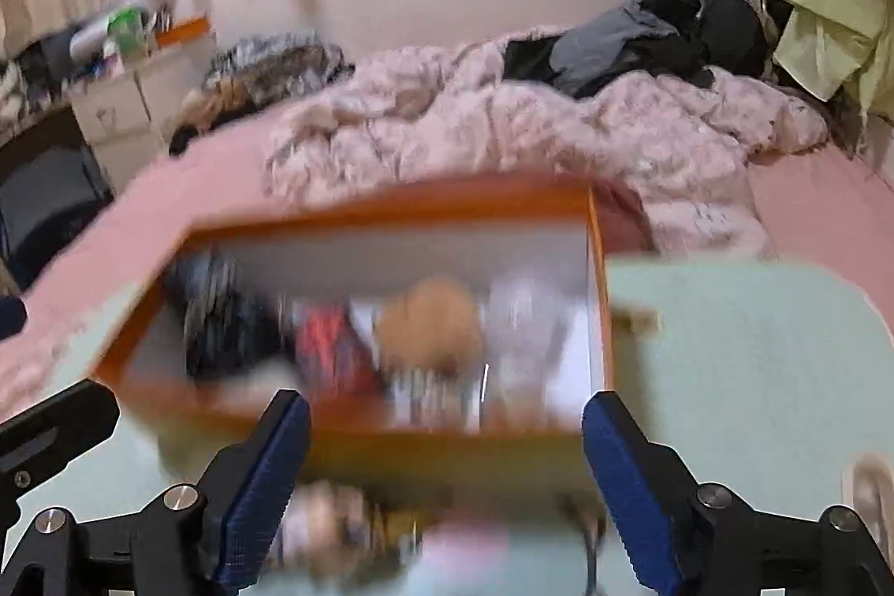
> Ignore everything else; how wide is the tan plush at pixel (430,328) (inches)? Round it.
2 inches.
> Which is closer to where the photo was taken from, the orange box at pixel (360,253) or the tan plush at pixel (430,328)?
The tan plush.
